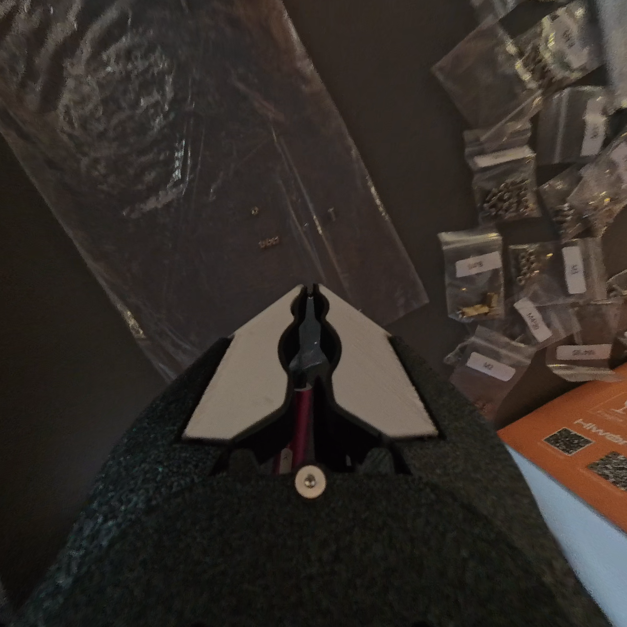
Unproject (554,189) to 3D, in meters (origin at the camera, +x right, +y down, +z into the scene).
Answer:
(0.151, -0.078, 0.165)

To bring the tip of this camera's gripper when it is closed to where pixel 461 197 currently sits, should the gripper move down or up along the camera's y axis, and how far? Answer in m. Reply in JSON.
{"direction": "up", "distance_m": 0.058}

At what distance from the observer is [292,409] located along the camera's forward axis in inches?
3.00

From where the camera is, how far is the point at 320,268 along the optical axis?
16.7 cm

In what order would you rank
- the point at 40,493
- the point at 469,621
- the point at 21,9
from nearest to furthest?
the point at 469,621, the point at 21,9, the point at 40,493

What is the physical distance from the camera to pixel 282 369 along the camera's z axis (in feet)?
0.267

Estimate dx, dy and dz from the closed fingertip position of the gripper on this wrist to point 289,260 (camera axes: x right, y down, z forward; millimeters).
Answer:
(-14, -18, 13)

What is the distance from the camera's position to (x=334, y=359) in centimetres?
10.0

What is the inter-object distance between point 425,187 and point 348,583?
0.606ft

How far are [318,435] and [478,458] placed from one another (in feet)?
0.427

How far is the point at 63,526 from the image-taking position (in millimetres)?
176

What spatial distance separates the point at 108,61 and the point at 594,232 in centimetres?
31.1

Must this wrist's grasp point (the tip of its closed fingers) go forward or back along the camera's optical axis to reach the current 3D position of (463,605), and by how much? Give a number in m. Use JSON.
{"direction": "back", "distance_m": 0.114}

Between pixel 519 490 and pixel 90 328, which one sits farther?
pixel 90 328

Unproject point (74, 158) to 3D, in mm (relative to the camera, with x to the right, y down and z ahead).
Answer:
(-140, -91, 154)

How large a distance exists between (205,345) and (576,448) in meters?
0.220

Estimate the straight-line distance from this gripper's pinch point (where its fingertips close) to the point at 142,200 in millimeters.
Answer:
115

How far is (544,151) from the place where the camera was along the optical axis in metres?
0.163

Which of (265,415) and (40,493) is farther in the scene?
(40,493)

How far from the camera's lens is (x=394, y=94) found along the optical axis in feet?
0.520

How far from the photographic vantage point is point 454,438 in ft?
0.207

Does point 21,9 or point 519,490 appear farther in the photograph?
point 21,9

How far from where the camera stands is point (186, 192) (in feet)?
0.522

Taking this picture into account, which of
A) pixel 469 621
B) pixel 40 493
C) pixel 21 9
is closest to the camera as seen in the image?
pixel 469 621

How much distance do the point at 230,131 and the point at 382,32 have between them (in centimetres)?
10.7

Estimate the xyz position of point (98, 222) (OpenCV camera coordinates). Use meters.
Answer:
(-0.129, -0.055, 0.158)

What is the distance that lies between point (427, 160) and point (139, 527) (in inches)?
8.01
